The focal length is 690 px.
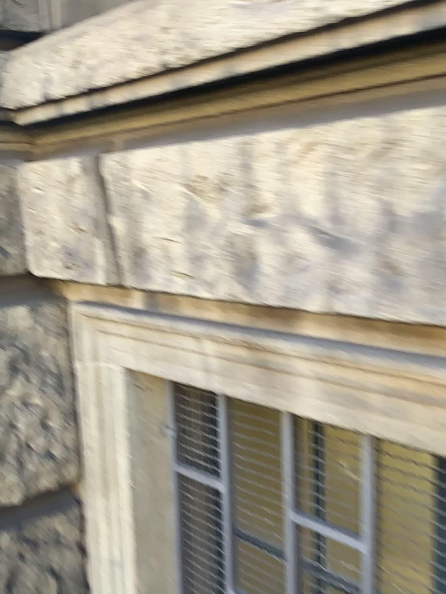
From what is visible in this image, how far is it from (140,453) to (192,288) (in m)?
0.57

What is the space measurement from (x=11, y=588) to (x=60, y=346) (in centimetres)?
59

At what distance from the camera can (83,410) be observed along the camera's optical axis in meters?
1.54

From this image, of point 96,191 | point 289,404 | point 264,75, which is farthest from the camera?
point 96,191

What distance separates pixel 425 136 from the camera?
2.60 feet

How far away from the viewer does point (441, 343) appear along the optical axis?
0.88 m

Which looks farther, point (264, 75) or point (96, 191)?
point (96, 191)

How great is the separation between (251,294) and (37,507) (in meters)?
0.92

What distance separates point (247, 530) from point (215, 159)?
0.79 metres

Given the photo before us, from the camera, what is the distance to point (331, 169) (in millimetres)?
908

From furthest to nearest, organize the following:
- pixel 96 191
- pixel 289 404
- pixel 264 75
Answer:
pixel 96 191, pixel 289 404, pixel 264 75

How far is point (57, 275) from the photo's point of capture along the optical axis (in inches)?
57.5

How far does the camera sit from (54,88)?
1284 mm

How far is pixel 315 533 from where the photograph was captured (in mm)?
1301

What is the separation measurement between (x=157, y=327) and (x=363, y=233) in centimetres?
54

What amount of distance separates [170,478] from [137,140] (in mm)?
783

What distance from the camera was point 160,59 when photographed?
41.8 inches

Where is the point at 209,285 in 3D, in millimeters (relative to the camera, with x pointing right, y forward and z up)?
(-22, 1082, 18)

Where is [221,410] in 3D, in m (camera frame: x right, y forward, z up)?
(0.00, 1.37, -0.23)

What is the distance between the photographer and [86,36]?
1.20 m

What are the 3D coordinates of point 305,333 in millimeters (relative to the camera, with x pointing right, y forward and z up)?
(122, 1015, -54)
